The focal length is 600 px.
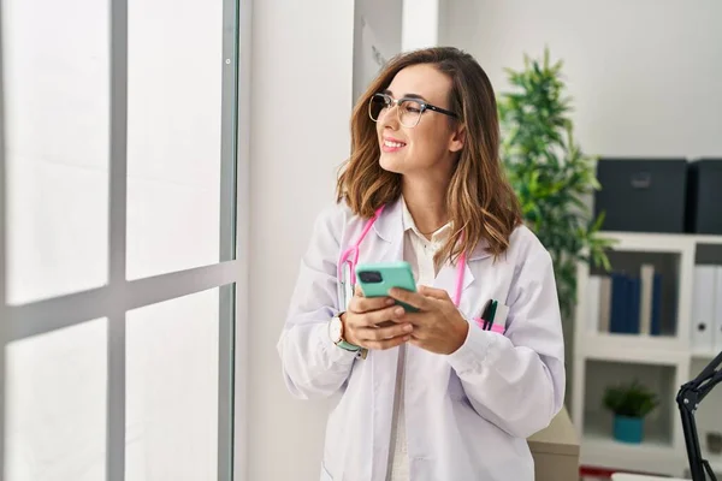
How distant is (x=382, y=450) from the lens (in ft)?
3.64

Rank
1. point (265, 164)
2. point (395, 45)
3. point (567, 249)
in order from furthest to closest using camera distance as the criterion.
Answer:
point (567, 249)
point (395, 45)
point (265, 164)

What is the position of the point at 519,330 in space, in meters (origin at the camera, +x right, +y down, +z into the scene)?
(0.30, 0.17, 1.13)

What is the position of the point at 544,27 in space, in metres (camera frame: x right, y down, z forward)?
(1.03, -1.20, 3.37)

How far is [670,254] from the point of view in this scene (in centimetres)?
325

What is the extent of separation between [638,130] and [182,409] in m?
2.99

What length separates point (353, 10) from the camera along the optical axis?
1.33 meters

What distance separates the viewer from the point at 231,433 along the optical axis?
1353 millimetres

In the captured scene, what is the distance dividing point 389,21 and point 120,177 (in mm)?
1210

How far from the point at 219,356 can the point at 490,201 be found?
0.66 meters

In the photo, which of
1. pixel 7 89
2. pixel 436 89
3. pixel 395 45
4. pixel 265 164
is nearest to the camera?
pixel 7 89

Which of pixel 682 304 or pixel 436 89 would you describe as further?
pixel 682 304

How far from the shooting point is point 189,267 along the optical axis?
43.1 inches

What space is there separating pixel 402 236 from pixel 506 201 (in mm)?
225

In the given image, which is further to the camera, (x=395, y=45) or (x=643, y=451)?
(x=643, y=451)

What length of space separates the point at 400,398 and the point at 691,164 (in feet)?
8.38

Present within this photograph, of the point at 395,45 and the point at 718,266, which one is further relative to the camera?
the point at 718,266

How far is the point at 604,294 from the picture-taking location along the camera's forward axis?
304 centimetres

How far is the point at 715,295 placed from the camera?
2.93 meters

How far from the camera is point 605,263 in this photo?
2.91 metres

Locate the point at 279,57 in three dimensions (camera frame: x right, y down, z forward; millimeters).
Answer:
(-185, -418, 1372)

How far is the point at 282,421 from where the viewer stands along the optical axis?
1.40 meters

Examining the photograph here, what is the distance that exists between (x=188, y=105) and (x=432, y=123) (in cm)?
45
